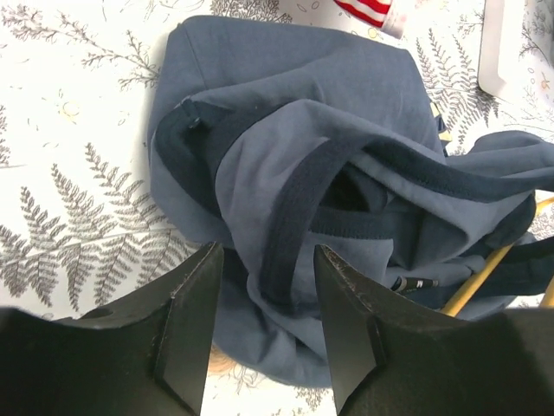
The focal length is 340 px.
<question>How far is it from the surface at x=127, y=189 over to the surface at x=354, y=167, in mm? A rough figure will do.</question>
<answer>123 millimeters.</answer>
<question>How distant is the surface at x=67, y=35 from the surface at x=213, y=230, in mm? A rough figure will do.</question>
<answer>125 millimeters.</answer>
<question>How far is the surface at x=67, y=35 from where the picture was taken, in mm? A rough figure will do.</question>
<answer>173 millimeters.</answer>
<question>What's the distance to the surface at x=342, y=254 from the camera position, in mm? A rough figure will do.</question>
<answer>163 millimeters.</answer>
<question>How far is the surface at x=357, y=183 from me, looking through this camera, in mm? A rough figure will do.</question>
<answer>168 millimeters.</answer>
